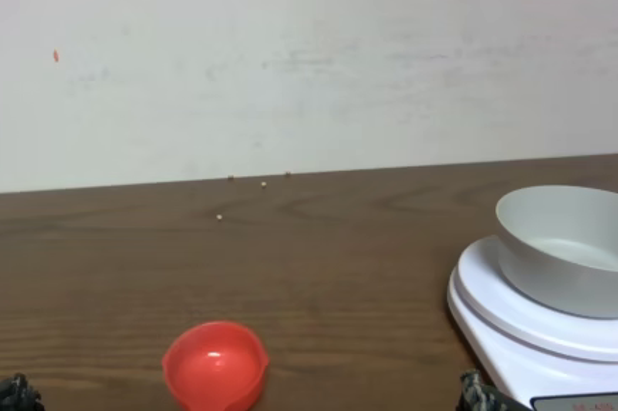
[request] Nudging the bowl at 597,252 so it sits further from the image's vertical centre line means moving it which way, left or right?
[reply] right
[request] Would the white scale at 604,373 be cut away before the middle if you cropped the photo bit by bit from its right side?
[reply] yes
